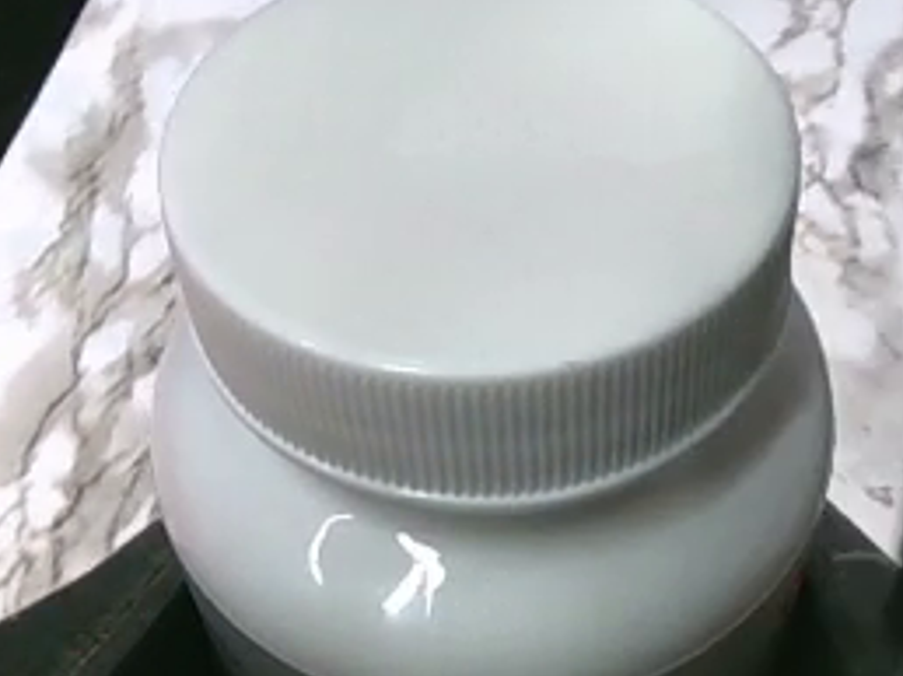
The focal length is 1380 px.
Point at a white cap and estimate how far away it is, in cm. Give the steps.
Location: (484, 180)
Endpoints: (166, 225), (789, 225)
Span in the image = 789 - 166 = 623 px
Real span ≈ 3.5 cm
Distance from the camera = focal length · real span / span in the image = 1380 · 3.5 / 623 = 7.8 cm
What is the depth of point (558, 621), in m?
0.09
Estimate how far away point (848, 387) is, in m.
0.43
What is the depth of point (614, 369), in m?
0.07
